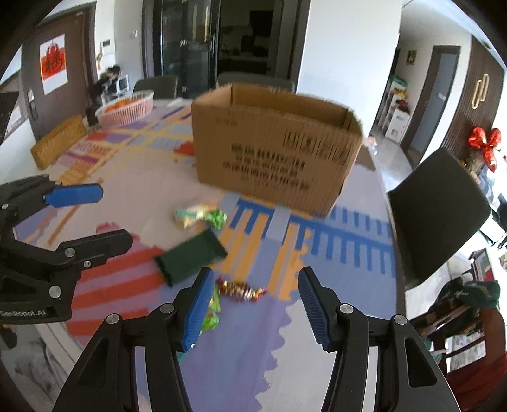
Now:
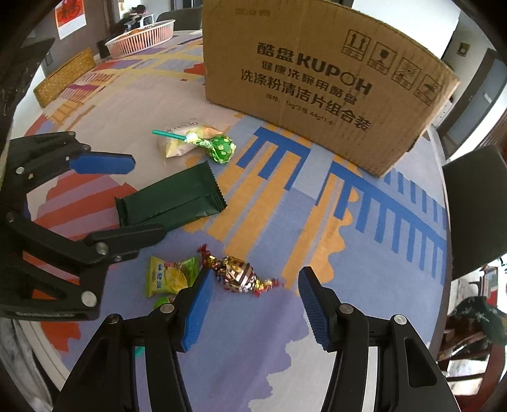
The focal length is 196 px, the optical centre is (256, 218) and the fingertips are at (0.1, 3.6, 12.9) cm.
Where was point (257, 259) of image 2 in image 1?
[251, 282]
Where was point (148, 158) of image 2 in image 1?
[168, 228]
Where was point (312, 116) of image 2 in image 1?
[272, 187]
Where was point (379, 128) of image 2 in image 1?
[315, 187]
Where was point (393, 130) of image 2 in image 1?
[324, 186]
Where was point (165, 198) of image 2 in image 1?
[188, 254]
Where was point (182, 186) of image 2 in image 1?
[197, 246]
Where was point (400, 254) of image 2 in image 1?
[348, 264]
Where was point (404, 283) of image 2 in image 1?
[355, 282]
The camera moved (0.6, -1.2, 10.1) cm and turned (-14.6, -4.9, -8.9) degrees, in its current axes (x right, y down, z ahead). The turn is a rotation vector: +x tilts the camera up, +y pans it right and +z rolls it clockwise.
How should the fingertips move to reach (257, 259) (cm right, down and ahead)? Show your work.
In image 1: (251, 282)
Lens distortion: too large to triangulate
Depth ≈ 14.0 cm
Right of the camera = (x - centre x) * depth / focal length = (257 - 256) * 14.0 / 196 = 0.1 cm
Down from the camera = (y - centre y) * depth / focal length = (259 - 218) * 14.0 / 196 = 2.9 cm
Offset = (right, down, depth) - fingertips = (0.1, 2.9, 14.0) - (0.1, 3.6, 12.9) = (0.0, -0.7, 1.1) cm
Would the fingertips close on that exact spot? maybe
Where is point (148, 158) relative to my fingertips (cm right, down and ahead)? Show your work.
In image 1: (168, 228)
Lens distortion: too large to triangulate
Depth ≈ 16.9 cm
Right of the camera ≈ -10.8 cm
Down from the camera ≈ -6.0 cm
Offset = (right, down, depth) - fingertips = (-10.8, -6.0, 16.9) - (0.1, 3.6, 12.9) = (-10.9, -9.6, 4.0) cm
Would the fingertips close on that exact spot? no
